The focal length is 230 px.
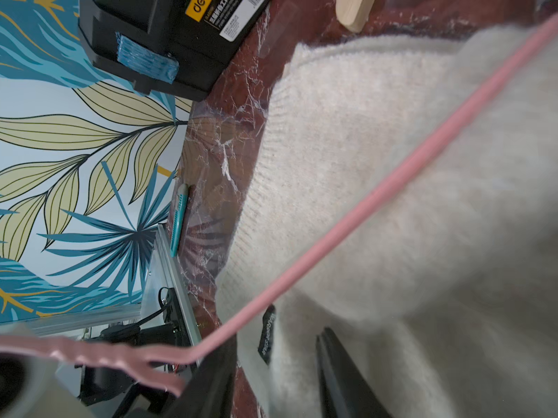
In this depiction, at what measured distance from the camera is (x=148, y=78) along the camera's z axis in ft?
1.163

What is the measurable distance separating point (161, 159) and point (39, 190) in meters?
0.244

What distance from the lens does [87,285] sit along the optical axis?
24.93 inches

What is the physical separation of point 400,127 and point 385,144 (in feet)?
0.036

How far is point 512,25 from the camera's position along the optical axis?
0.117 m

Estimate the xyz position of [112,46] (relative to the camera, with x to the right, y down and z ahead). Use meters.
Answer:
(-0.224, -0.203, 0.307)

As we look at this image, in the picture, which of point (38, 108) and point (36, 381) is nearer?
point (36, 381)

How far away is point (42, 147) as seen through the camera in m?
0.449

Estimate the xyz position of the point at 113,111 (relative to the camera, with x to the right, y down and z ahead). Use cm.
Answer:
(-35.0, -19.2, 48.5)

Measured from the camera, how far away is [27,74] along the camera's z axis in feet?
1.298

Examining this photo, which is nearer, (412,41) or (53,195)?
(412,41)

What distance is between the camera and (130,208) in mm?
597

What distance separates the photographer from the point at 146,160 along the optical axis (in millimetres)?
563

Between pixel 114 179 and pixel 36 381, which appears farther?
pixel 114 179

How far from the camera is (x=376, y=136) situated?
0.457 feet

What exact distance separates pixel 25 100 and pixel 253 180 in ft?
1.600

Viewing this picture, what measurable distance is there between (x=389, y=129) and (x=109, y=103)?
0.560m
